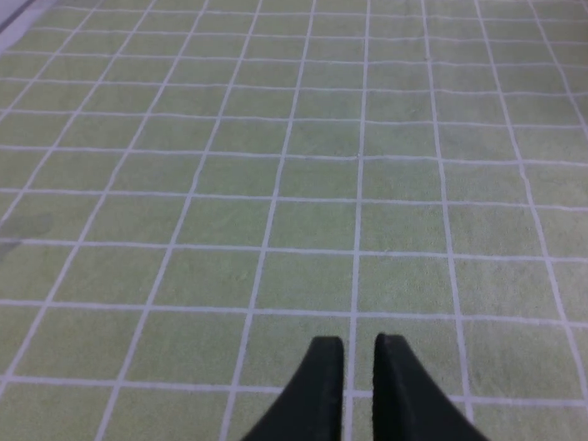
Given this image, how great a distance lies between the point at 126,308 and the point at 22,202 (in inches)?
4.61

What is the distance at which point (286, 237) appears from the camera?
0.316 metres

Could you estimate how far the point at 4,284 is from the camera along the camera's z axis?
0.303 metres

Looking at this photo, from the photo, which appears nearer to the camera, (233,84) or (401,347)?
(401,347)

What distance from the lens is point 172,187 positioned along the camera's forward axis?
0.355m

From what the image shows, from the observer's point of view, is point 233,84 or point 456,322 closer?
point 456,322

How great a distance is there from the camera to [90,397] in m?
0.250

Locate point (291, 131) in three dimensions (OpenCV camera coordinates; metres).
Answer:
(-0.002, -0.062, 0.394)

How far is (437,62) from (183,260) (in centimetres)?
27.6

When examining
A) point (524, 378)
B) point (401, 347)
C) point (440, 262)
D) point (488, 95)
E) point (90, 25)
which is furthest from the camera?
point (90, 25)

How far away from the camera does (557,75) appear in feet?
1.419

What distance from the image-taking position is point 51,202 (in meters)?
0.350

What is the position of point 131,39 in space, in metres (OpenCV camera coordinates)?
(-0.142, -0.160, 0.513)

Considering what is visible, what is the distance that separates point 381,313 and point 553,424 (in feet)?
0.291

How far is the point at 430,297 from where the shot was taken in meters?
0.278

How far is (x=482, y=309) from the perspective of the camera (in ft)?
0.887

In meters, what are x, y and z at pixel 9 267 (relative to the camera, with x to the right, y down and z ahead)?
(-0.150, 0.025, 0.312)

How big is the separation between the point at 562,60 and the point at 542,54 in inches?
0.68

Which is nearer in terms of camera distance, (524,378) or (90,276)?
(524,378)

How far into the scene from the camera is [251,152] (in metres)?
0.378

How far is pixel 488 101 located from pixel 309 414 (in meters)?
0.374

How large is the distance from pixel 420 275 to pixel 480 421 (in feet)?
0.270

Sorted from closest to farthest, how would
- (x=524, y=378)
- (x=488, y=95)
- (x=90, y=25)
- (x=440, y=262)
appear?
(x=524, y=378) → (x=440, y=262) → (x=488, y=95) → (x=90, y=25)
